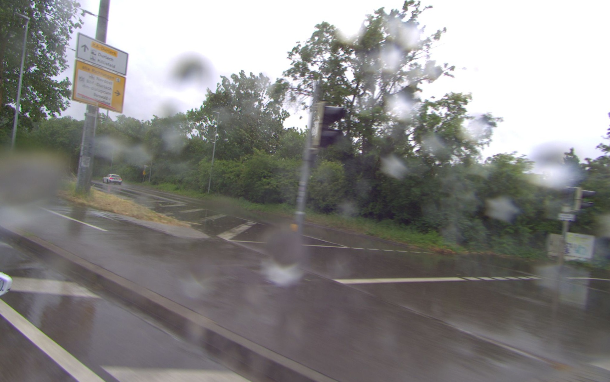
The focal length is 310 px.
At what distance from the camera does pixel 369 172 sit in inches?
724

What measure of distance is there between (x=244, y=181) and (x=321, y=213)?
7.88m

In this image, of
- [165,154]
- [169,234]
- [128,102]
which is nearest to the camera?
[169,234]

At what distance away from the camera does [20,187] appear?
15070 mm

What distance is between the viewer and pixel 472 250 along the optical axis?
48.6ft

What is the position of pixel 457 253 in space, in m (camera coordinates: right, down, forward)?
(6.68, 2.27, 13.84)

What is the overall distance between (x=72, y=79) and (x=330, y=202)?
13.8 meters

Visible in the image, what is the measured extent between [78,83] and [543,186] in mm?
21768

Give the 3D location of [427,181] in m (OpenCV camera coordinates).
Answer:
(6.18, -0.87, 16.03)

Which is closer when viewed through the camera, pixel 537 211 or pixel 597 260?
pixel 597 260

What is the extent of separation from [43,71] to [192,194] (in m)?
22.6

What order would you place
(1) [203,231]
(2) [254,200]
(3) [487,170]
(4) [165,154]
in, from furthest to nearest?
(4) [165,154] → (2) [254,200] → (3) [487,170] → (1) [203,231]

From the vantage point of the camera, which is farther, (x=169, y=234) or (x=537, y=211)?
(x=537, y=211)

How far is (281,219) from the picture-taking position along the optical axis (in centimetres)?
2137

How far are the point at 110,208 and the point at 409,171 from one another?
1355cm

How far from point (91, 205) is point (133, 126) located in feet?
13.8

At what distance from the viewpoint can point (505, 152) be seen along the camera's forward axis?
52.7 feet

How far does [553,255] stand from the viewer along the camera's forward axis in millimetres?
15318

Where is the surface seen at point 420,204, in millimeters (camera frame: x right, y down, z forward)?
(5857, 257, 16141)

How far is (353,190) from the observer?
19310 mm

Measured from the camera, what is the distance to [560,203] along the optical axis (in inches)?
644

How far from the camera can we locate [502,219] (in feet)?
53.5

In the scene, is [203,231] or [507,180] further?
[507,180]
